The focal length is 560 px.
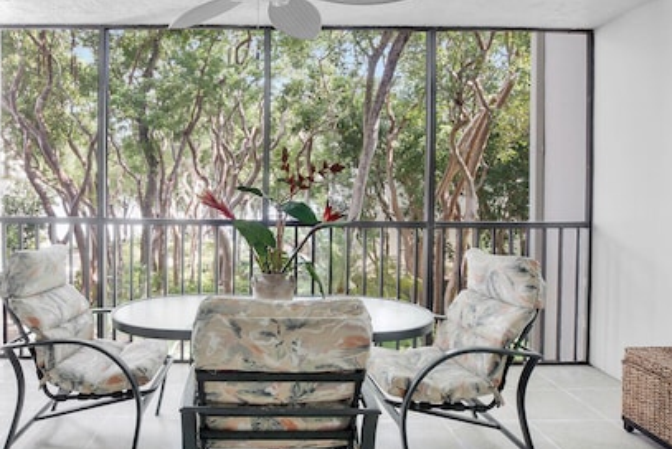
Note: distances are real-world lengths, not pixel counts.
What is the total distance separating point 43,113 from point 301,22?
18.0 ft

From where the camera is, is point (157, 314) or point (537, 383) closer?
point (157, 314)

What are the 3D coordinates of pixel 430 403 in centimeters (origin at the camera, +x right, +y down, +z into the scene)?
(38, 74, 247)

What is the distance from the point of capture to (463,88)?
706 cm

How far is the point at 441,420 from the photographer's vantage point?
3.20 m

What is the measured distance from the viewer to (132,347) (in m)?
2.79

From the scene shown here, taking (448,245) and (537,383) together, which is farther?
(448,245)

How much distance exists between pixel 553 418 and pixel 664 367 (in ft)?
2.31

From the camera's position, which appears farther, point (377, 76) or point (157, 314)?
point (377, 76)

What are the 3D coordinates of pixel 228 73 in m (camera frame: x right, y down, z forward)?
(-1.31, -1.84, 6.61)

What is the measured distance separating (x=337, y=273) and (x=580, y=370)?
12.0 feet

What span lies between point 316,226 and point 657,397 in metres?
1.80

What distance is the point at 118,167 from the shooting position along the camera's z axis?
22.5 ft

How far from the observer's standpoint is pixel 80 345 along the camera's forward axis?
8.19ft

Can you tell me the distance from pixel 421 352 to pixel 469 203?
462 cm

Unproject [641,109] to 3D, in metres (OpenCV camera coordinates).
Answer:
(1.90, -0.73, 3.78)

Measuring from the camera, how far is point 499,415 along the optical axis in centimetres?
332

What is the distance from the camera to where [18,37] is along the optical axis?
654 cm

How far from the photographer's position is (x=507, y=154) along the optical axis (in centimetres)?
726

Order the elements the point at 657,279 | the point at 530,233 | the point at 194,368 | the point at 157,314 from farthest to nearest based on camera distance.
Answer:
the point at 530,233, the point at 657,279, the point at 157,314, the point at 194,368

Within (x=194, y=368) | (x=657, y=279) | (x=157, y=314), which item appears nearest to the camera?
(x=194, y=368)

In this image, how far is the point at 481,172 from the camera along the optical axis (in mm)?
7402

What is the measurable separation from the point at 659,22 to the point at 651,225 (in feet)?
4.01
